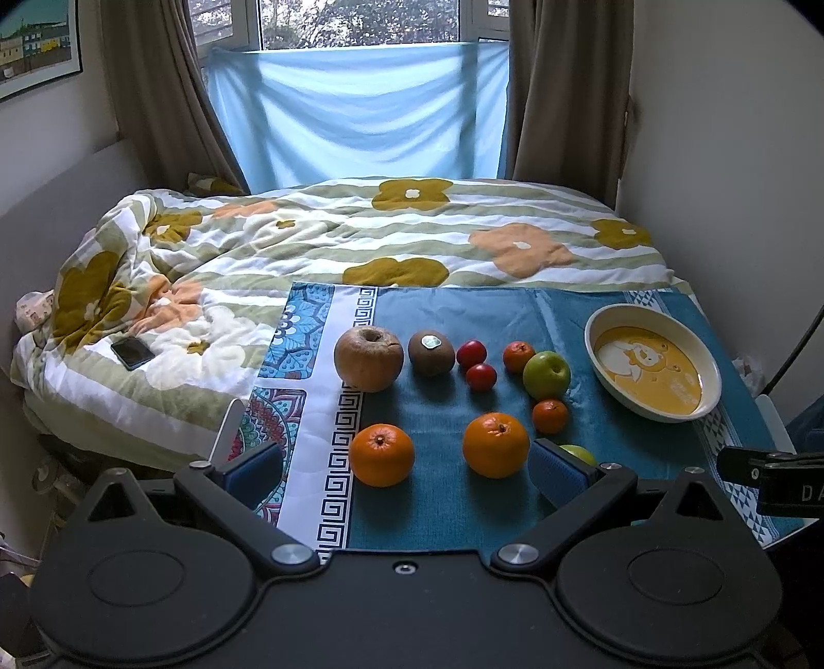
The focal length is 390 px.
the green apple at pixel (547, 374) is the destination; in depth from the camera, the blue cloth at pixel (401, 110) goes closer
the depth move for the kiwi at pixel (430, 349) to reach the blue cloth at pixel (401, 110), relative to the camera, is farther
The side of the image the blue cloth at pixel (401, 110) must move toward to reach the green apple at pixel (547, 374) is the right.
To place the cream bowl at pixel (611, 317) at the kiwi at pixel (430, 349), the robot would have to move it horizontally to the left in the image.
